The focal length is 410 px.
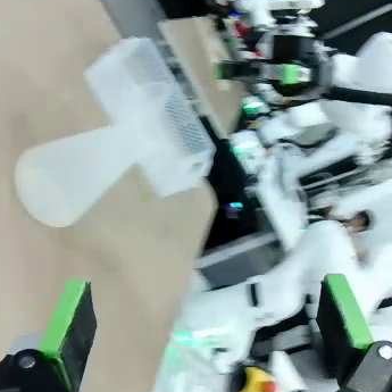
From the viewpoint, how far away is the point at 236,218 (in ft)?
9.710

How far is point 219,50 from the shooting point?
2392 millimetres

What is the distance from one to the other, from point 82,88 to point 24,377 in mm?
625

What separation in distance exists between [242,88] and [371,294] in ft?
6.730

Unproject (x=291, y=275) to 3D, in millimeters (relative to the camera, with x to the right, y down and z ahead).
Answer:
(207, 175, 872)

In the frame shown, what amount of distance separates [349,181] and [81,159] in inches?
194.76

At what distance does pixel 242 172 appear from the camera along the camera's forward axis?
199.9cm

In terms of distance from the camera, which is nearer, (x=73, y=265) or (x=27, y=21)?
(x=73, y=265)

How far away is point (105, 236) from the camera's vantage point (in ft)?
1.839

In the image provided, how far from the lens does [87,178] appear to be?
461mm

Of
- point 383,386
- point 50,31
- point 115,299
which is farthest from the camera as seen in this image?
point 50,31

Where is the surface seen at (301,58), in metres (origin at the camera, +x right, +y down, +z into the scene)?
(0.144, -0.187, 0.527)

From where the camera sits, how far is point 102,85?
680 mm

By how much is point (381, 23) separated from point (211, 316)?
4.204 metres

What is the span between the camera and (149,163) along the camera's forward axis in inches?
28.69

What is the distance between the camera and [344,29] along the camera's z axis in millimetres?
4036

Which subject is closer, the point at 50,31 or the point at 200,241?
the point at 50,31
